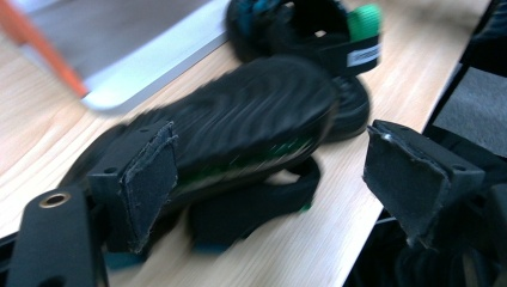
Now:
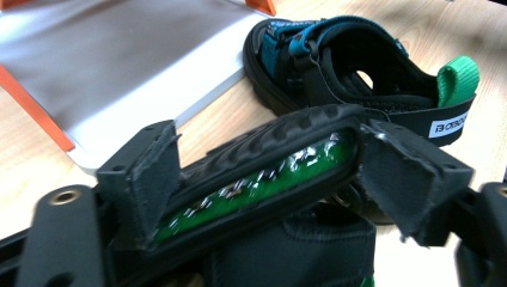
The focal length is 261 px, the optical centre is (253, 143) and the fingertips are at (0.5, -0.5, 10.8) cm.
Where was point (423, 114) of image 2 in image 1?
[341, 47]
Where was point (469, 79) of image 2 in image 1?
[371, 19]
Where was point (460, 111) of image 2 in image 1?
[371, 44]
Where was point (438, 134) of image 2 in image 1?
[354, 63]
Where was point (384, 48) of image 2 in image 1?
[325, 1]
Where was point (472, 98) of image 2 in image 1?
[378, 33]
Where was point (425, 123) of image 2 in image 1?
[342, 55]
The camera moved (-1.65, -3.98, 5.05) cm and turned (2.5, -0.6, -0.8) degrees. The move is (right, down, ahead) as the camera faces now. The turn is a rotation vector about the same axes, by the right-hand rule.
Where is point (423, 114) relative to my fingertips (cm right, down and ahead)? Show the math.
Same point in image 1: (341, 47)
Lens distortion: small
With the camera's turn undone = (341, 47) rotated by (-2.5, 0.6, 0.8) degrees = (344, 61)
Shift in x = 344 − 423 = -79 px
Pixels from centre = 344 − 253 = 91 px
Depth = (focal length × move right − pixels from centre × move ahead) ÷ shift = (261 × (-1.65) − 91 × 5.05) ÷ (-79) = (-430.65 − 459.55) ÷ (-79) = -890.2 ÷ (-79) = 11.3 cm
Right of the camera = (x − centre x) × depth ÷ focal length = (423 − 253) × 11.3 ÷ 261 = 7.4 cm
Down from the camera = (y − centre y) × depth ÷ focal length = (114 − 143) × 11.3 ÷ 261 = -1.3 cm
Offset = (right, down, depth) − fingertips = (7.4, -1.3, 11.3) − (0.5, -0.5, 10.8) = (6.9, -0.8, 0.5) cm
Is that point where the fingertips would close? no
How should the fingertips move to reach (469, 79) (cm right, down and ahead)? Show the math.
Same point in image 1: (371, 19)
Lens distortion: small
With the camera's turn undone = (371, 19) rotated by (-2.5, 0.6, 0.8) degrees = (374, 34)
Shift in x = 374 − 469 = -95 px
Pixels from centre = 374 − 253 = 121 px
Depth = (focal length × move right − pixels from centre × move ahead) ÷ shift = (261 × (-1.65) − 121 × 5.05) ÷ (-95) = (-430.65 − 611.05) ÷ (-95) = -1041.7 ÷ (-95) = 11.0 cm
Right of the camera = (x − centre x) × depth ÷ focal length = (469 − 253) × 11.0 ÷ 261 = 9.1 cm
Down from the camera = (y − centre y) × depth ÷ focal length = (79 − 143) × 11.0 ÷ 261 = -2.7 cm
Offset = (right, down, depth) − fingertips = (9.1, -2.7, 11.0) − (0.5, -0.5, 10.8) = (8.6, -2.2, 0.2) cm
Is that point where the fingertips would close? no
